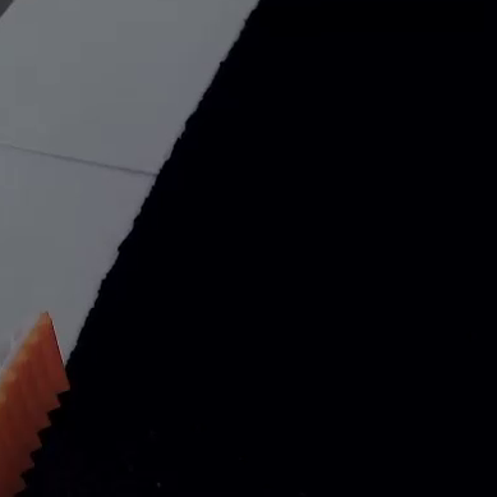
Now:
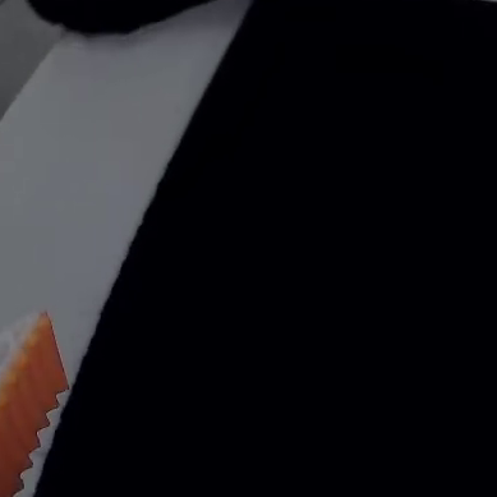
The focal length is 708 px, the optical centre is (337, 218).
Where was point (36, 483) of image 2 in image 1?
[131, 219]
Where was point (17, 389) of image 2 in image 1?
on the gripper
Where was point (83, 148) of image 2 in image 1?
out of view
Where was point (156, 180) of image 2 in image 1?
out of view
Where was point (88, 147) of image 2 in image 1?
out of view
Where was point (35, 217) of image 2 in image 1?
out of view
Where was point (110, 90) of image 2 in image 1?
out of view
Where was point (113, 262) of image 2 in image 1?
out of view
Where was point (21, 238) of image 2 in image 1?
out of view
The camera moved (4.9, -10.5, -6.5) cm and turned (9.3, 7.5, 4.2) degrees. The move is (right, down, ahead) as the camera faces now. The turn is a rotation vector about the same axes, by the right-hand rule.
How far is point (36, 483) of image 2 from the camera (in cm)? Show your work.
In image 1: (131, 219)
Lens distortion: too large to triangulate
Depth by eye ≈ 37.7 cm
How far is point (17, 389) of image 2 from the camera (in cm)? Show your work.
In image 1: it moves with the camera, so can't triangulate
Depth by eye ≈ 10.3 cm
